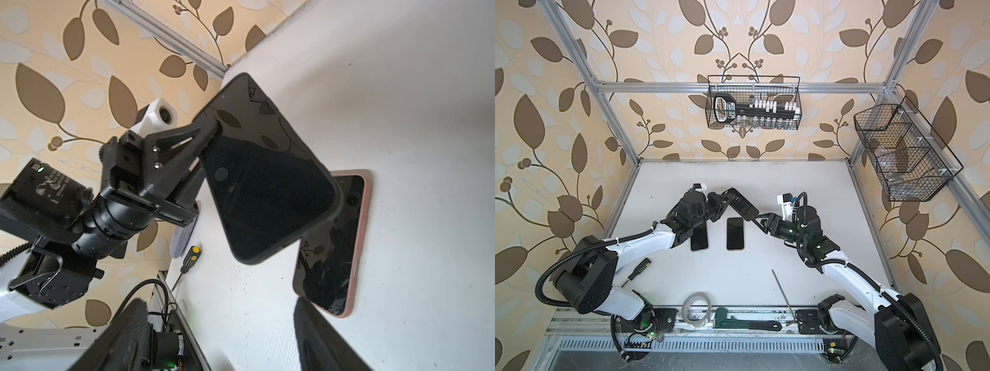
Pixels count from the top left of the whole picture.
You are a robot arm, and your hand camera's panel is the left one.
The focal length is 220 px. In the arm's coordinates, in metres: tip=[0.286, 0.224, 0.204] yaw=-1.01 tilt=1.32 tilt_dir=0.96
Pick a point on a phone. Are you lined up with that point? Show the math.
Phone: at (263, 174)
Where the gripper would land if it went straight down: (409, 330)
Gap right in the image ≈ 0.013 m, after correcting for the viewing angle (in raw pixels, the point is left of the landing spot)
Gap up in the image ≈ 0.076 m
Image right, in the arm's axes = (cos(yaw), sin(yaw)) = (cos(-1.01), sin(-1.01)) = (0.532, -0.847)
Image up, in the arm's axes = (-sin(yaw), cos(yaw)) = (0.847, 0.532)
Move = gap right × image right + gap up × image up = 0.013 × (0.532, -0.847) + 0.076 × (0.847, 0.532) = (0.071, 0.029) m
New position = tip + move = (0.286, 0.224) + (0.071, 0.029) = (0.357, 0.253) m
Length of the move = √(0.071² + 0.029²) = 0.077 m
Lined up (within 0.02 m)? 0.077 ≥ 0.02, so no
